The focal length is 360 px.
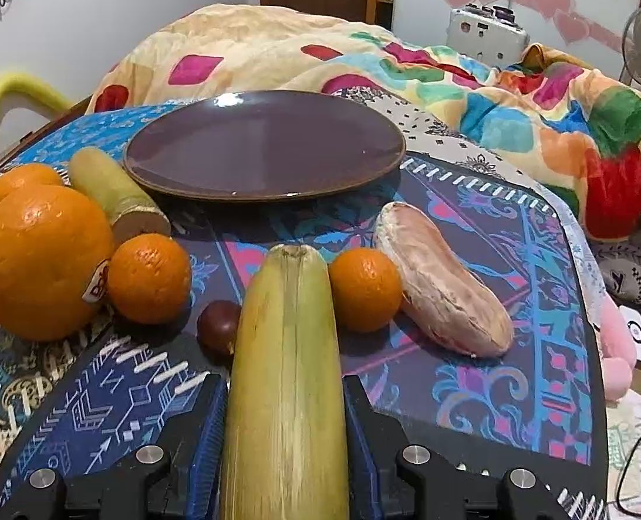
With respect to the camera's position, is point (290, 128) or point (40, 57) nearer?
point (290, 128)

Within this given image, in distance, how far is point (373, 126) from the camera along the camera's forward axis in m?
0.26

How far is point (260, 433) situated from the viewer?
0.08m

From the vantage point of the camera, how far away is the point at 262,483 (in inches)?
2.74

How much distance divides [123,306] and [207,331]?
35 millimetres

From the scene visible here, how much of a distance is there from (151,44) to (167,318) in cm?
74.9

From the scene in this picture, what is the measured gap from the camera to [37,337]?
11.1 centimetres

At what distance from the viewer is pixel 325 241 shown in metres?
0.18

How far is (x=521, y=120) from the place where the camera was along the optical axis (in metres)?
0.48

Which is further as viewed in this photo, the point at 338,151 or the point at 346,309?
the point at 338,151

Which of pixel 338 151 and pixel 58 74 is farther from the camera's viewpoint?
pixel 58 74

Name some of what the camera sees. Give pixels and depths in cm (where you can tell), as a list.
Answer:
- colourful quilt [495, 86]
- chestnut [216, 329]: 12.5 cm
- dark purple plate [263, 145]: 25.2 cm

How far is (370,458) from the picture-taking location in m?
0.07

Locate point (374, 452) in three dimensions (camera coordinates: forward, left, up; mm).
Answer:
(73, -13, -43)

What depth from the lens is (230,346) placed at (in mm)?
124

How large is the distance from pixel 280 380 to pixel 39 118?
1.49 meters

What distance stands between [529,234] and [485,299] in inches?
3.71

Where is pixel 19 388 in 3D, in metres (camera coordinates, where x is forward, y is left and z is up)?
(0.105, 0.124, -0.051)
